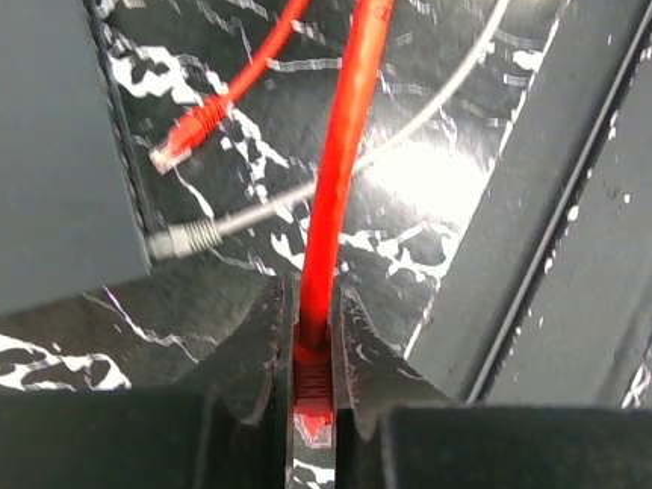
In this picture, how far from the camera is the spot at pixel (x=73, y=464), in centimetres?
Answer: 3.2
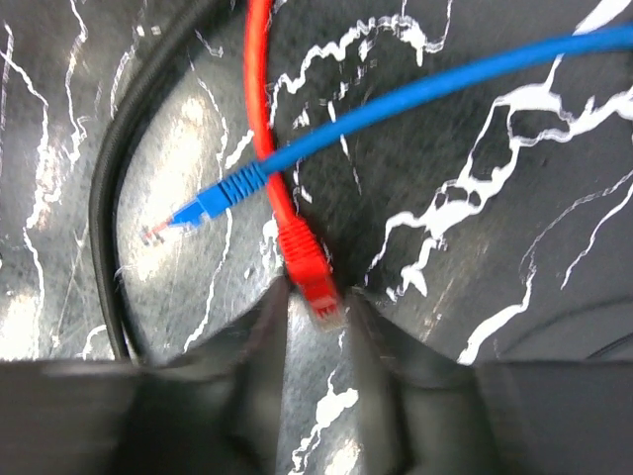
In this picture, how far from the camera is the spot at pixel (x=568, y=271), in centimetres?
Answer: 14.0
